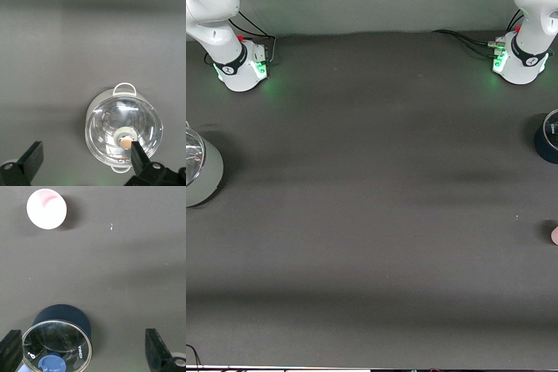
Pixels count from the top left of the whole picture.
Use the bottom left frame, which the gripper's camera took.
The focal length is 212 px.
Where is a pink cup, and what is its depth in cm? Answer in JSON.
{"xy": [47, 209], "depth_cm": 46.3}
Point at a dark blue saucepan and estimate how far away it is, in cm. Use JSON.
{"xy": [64, 314], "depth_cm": 50.7}
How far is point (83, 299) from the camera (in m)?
0.549
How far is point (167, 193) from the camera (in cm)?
47.2
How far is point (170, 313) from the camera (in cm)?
56.4
